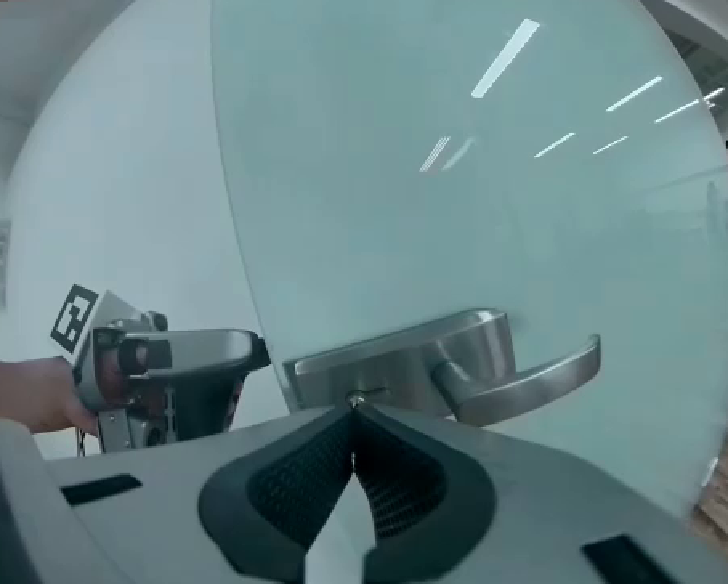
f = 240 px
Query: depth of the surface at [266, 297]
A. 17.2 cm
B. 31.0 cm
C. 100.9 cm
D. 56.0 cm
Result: A
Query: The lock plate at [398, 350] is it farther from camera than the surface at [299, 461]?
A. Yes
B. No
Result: A
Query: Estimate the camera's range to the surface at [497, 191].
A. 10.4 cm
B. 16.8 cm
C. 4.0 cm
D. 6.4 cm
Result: B
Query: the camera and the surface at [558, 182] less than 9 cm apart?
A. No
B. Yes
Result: A
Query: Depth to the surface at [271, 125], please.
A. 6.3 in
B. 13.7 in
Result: A
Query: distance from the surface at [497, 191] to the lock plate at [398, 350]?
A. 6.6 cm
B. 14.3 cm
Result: B
